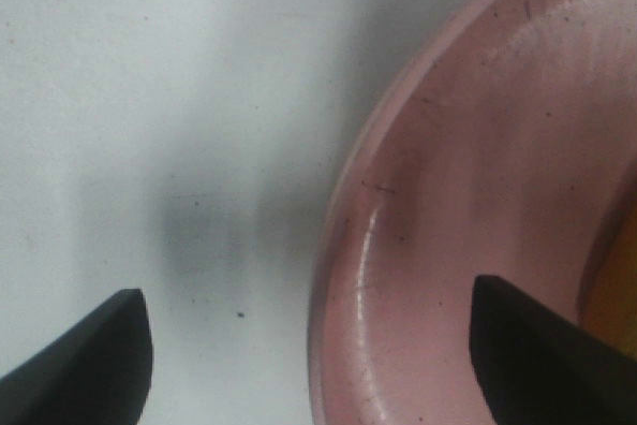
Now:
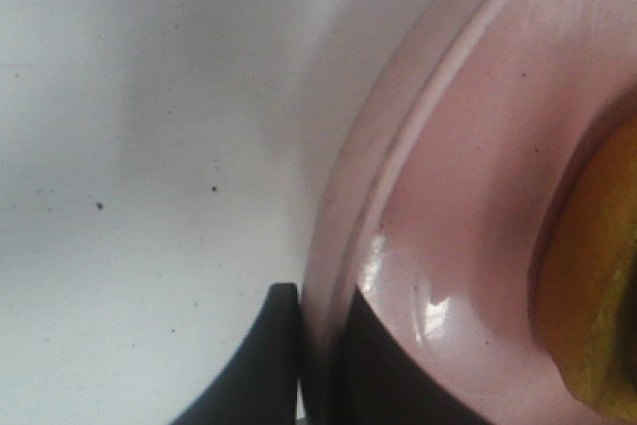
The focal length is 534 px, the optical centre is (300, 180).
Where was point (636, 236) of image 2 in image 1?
out of view
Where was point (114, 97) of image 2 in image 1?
[248, 227]
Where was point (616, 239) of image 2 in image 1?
out of view
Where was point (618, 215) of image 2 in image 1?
out of view
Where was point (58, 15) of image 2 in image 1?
[204, 162]
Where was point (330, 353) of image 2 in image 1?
on the gripper
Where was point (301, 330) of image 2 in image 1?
on the gripper
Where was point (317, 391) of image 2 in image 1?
on the gripper
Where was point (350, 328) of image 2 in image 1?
on the gripper
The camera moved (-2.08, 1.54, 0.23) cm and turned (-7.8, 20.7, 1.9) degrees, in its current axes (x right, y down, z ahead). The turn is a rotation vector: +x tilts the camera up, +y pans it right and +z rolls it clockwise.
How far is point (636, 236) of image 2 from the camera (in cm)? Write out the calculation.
Same point in image 1: out of view, so can't triangulate
Estimated depth ≈ 12.7 cm
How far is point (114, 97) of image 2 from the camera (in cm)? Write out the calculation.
Same point in image 1: (248, 227)
Lens distortion: small
Corrected for the turn = (248, 227) rotated by (7.8, -20.7, -1.9) degrees = (37, 160)
Parallax in x = 37 - 114 = -77 px
Pixels from centre = 37 - 300 = -263 px
Depth = (focal length · move right - pixels from centre · move ahead) / parallax = (534 · (-2.08) - (-263) · 0.23) / (-77) = (-1110.72 - (-60.49)) / (-77) = -1050.23 / (-77) = 13.6 cm
